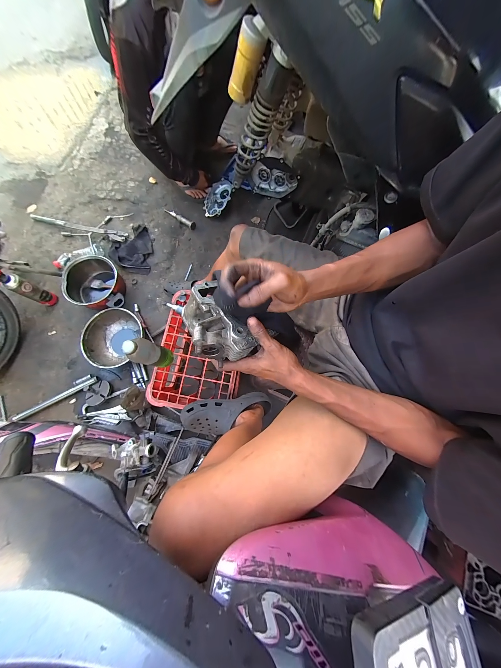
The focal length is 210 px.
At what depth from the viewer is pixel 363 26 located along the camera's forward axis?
233 millimetres

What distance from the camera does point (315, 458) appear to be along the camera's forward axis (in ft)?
0.89

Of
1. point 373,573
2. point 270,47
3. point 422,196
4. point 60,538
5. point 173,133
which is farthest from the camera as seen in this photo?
point 173,133

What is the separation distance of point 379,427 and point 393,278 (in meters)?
0.22

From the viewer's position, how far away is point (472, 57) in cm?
23.2

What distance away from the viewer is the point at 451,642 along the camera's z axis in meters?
0.17

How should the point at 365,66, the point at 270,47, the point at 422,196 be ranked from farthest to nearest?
the point at 270,47
the point at 422,196
the point at 365,66

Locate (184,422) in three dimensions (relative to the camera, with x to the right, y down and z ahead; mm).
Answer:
(-189, 255, 606)

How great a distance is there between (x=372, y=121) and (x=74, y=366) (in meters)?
1.23

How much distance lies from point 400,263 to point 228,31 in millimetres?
488

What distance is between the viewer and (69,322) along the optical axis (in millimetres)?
998

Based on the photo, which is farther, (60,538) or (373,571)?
(373,571)

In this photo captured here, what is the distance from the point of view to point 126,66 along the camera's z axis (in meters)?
0.66

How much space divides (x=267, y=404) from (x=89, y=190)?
1.48 metres

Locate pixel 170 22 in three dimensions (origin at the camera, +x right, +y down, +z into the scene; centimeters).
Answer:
(-23.5, -91.3, 62.0)

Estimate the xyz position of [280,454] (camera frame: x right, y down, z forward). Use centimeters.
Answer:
(3.8, 15.4, 26.9)

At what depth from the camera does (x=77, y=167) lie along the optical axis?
1217 mm

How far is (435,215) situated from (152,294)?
3.448ft

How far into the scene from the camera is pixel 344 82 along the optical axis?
269 mm

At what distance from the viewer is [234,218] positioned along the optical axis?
3.706 feet

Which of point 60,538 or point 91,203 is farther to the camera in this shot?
point 91,203

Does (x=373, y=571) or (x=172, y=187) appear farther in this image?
(x=172, y=187)

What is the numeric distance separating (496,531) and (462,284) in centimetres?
22.4
